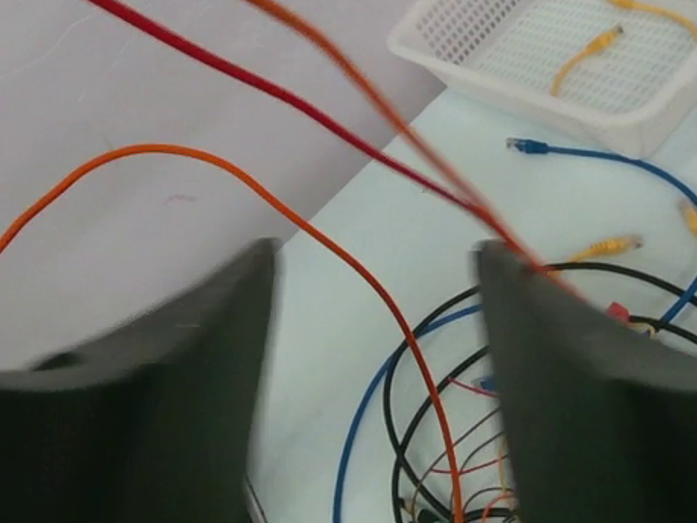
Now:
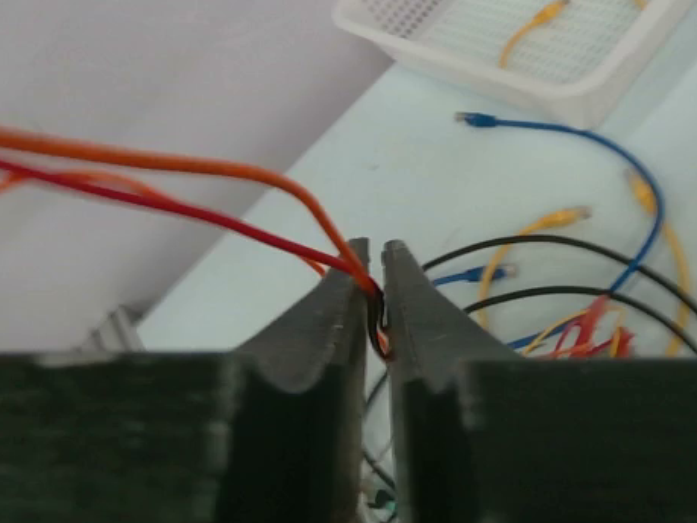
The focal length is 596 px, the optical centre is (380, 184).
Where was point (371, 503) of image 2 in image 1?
[412, 522]
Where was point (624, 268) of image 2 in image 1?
[677, 299]
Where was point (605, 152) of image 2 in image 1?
[658, 182]
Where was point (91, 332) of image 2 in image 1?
hidden
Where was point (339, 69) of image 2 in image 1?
[392, 93]
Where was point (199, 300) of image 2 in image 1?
hidden
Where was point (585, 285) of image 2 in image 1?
[636, 314]
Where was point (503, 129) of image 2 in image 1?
[554, 157]
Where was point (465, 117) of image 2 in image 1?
[516, 143]
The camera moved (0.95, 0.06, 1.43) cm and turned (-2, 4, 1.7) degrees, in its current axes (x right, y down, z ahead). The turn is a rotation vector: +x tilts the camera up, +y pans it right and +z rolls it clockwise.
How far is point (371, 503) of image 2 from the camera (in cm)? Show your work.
Match in image 1: (412, 522)
Lens distortion: small
With the camera's turn undone = (412, 522) rotated by (2, -4, -1.7) degrees = (380, 494)
Shift in x = 380 - 371 = 9 px, too small to triangulate
Depth ≈ 45.2 cm
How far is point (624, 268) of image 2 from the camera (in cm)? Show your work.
Match in image 1: (677, 299)
Lens distortion: small
With the camera's turn undone = (677, 299) rotated by (2, -4, -1.7) degrees = (628, 266)
Shift in x = 628 - 624 = 4 px, too small to triangulate
Depth ≈ 46.8 cm
